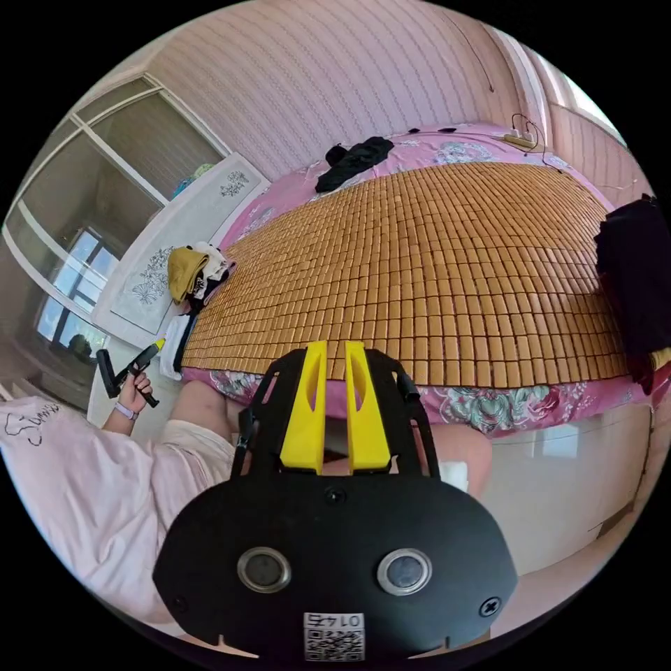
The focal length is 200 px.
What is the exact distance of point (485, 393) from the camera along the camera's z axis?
245 mm

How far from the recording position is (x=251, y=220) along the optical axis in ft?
3.91

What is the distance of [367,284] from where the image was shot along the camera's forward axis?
43.5 centimetres

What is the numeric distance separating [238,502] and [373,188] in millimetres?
890

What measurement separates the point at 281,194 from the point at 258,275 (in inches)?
37.26

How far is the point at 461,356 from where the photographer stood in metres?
0.28

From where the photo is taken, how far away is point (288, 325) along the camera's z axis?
19.76 inches

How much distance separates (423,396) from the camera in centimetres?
28.5

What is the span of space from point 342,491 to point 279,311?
1.778ft

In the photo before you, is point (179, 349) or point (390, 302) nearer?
point (390, 302)

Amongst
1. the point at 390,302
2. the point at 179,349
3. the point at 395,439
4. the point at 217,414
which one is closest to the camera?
the point at 395,439

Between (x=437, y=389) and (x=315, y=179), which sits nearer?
(x=437, y=389)

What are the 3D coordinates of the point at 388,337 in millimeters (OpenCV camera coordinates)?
(97, -7, 356)

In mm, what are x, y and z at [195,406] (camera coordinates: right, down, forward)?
(-452, 210, 514)

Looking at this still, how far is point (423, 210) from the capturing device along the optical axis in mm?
453

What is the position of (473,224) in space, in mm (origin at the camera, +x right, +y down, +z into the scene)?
(342, -288, 364)

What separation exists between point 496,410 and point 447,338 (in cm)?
14.5

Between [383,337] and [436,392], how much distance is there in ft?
0.46

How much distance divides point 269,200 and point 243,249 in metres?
0.63

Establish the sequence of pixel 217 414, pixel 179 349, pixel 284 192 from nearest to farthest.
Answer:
pixel 217 414 → pixel 179 349 → pixel 284 192

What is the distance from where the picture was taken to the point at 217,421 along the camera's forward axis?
1.680 feet

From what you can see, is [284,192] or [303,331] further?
[284,192]

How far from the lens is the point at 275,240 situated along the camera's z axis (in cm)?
78.9
